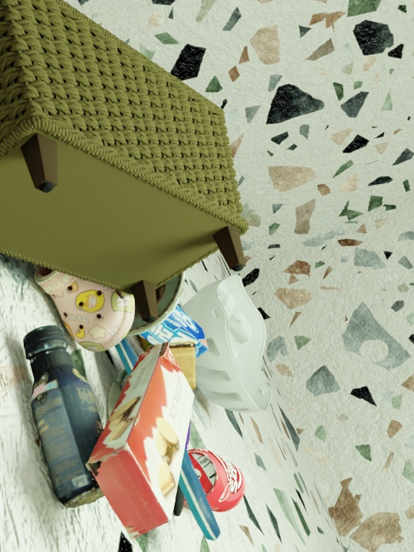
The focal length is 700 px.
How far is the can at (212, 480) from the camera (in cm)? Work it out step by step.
Edges: (199, 448), (227, 511)
Real size ≈ 9.4 cm
Size in the image = √((227 - 199)² + (511 - 448)²) = 69 px
Distance = focal length × real size / size in the image = 700 × 9.4 / 69 = 95.4 cm
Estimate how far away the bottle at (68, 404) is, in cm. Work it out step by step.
Edges: (44, 326), (89, 503)
Real size ≈ 16.4 cm
Size in the image = √((89 - 44)² + (503 - 326)²) = 183 px
Distance = focal length × real size / size in the image = 700 × 16.4 / 183 = 62.7 cm
